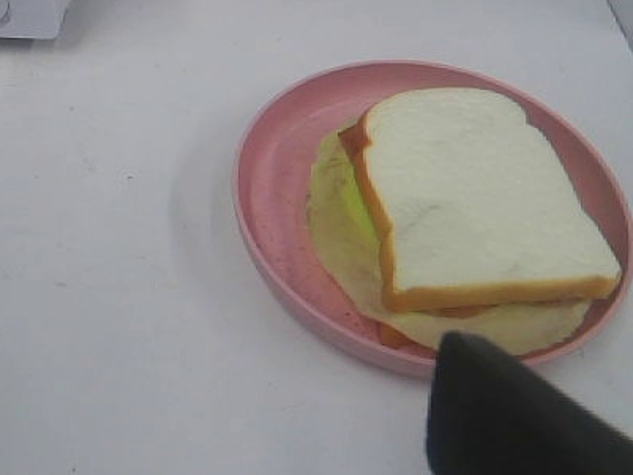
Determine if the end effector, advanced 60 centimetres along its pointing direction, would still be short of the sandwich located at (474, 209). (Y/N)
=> N
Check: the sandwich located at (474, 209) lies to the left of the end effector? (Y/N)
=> N
